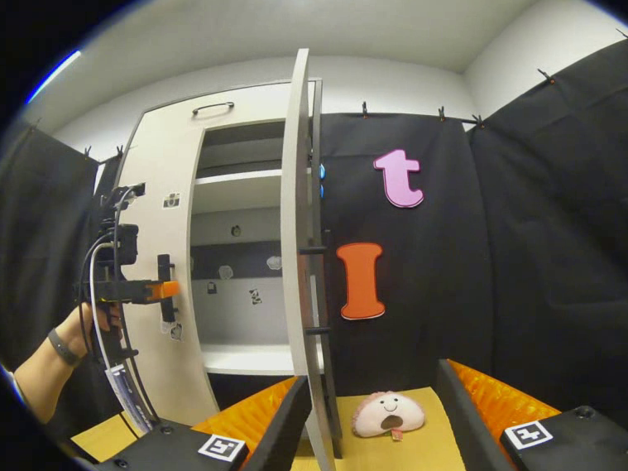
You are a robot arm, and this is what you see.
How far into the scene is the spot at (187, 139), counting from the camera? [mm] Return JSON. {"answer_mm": 572}
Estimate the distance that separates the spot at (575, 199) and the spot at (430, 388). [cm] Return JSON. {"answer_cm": 94}
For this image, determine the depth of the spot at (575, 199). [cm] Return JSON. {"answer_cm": 49}
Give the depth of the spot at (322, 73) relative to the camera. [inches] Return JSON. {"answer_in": 67}
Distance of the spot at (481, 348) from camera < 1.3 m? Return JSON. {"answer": true}
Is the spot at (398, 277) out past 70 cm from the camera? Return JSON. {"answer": true}
